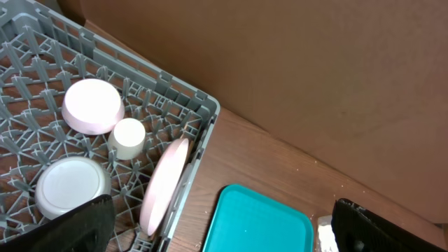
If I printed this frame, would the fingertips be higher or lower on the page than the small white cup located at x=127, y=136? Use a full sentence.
The fingertips are lower in the frame.
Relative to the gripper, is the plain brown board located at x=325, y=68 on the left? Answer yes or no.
No
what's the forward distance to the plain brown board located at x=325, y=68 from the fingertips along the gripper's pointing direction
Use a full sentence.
The approach depth from the fingertips to the plain brown board located at x=325, y=68 is about 38.1 cm.
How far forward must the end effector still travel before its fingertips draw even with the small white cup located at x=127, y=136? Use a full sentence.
The forward distance from the fingertips along the gripper's pointing direction to the small white cup located at x=127, y=136 is 30.5 cm.
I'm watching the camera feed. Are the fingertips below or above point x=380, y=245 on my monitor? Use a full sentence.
The fingertips appear above point x=380, y=245 in the camera image.
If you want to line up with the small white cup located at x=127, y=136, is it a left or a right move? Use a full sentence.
Relative to the end effector, the small white cup located at x=127, y=136 falls on the left.
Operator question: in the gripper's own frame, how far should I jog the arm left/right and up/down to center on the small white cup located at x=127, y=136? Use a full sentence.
Aligning the claw with the small white cup located at x=127, y=136 in the gripper frame takes 18.5 cm to the left and 13.4 cm down.
